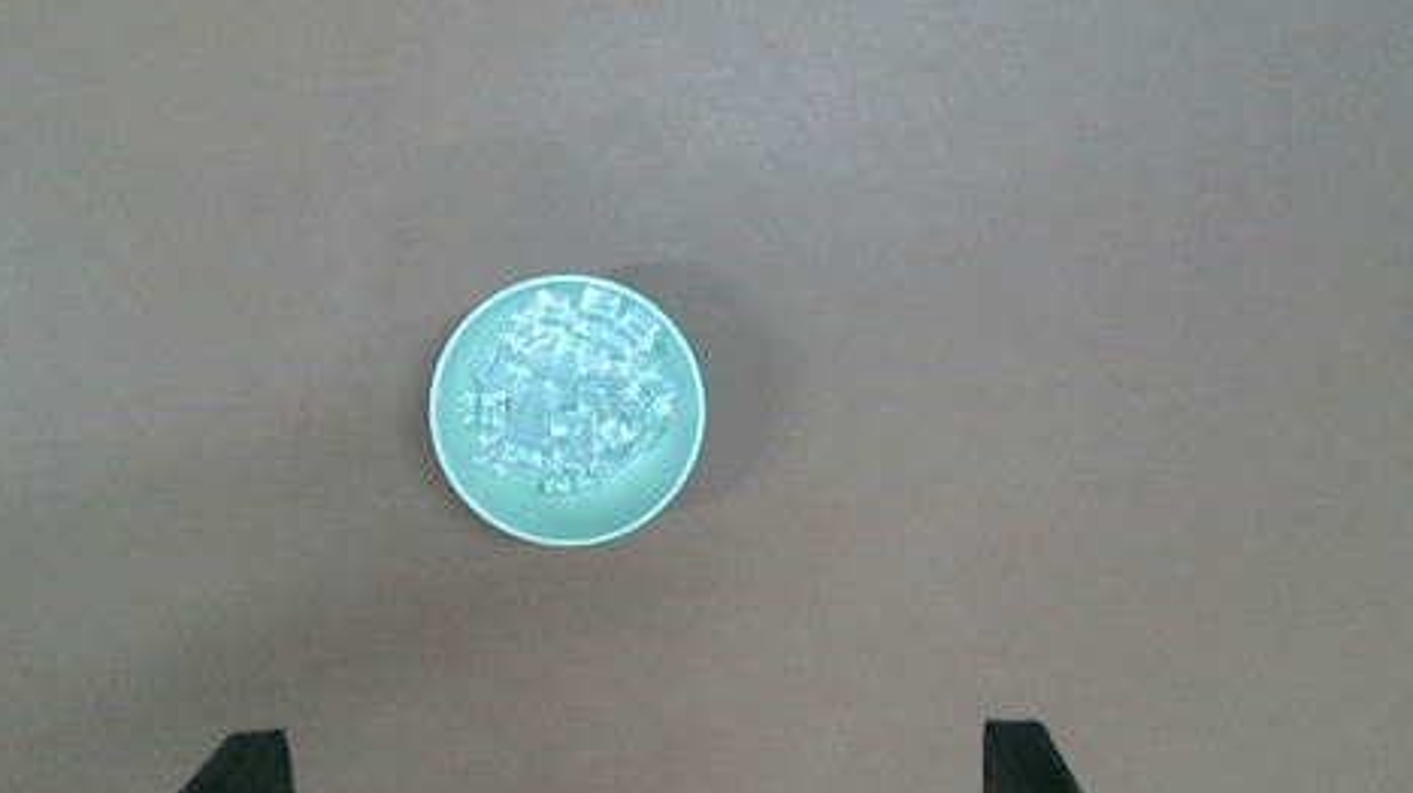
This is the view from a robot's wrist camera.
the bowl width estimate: 0.14 m
